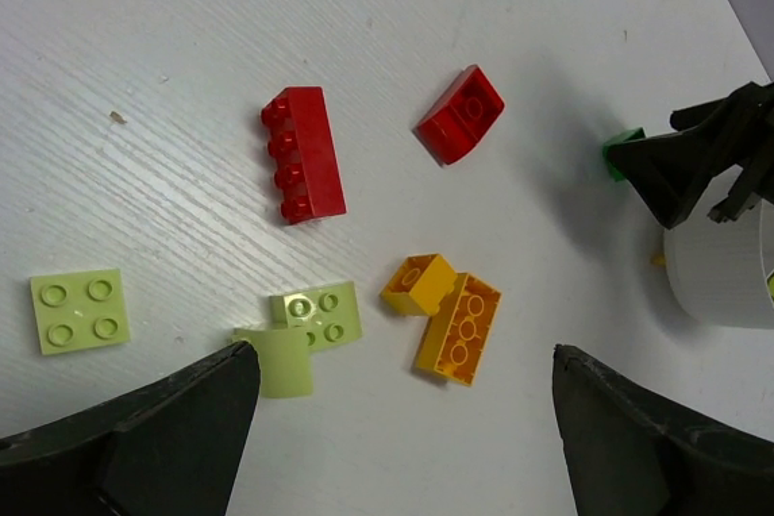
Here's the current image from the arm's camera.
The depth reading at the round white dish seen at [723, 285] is 16.6 inches.
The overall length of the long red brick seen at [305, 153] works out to 2.5 inches.
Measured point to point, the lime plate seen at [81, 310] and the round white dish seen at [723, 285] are 17.1 inches apart.
